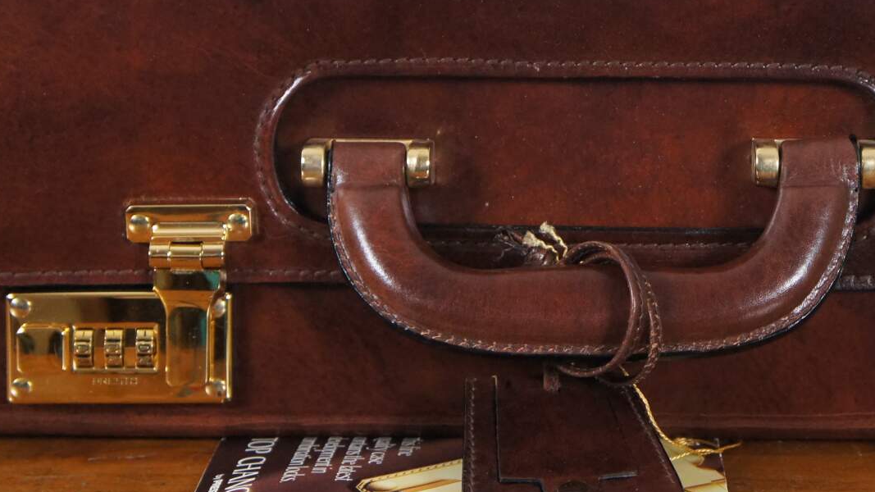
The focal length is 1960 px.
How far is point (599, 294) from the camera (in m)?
0.606
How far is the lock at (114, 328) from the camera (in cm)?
63.5
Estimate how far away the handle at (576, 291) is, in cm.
62.0
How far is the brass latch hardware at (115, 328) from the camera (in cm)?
63.5
